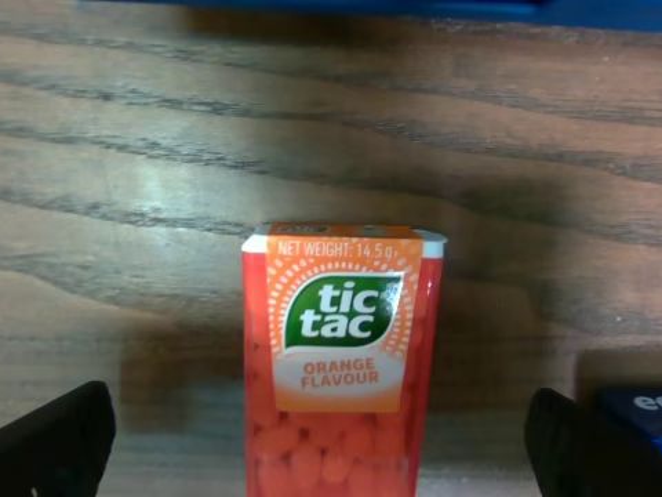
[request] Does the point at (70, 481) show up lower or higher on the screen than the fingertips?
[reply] lower
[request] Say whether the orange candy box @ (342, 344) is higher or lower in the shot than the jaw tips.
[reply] higher
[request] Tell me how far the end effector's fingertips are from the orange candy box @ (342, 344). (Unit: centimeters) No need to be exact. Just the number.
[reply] 2
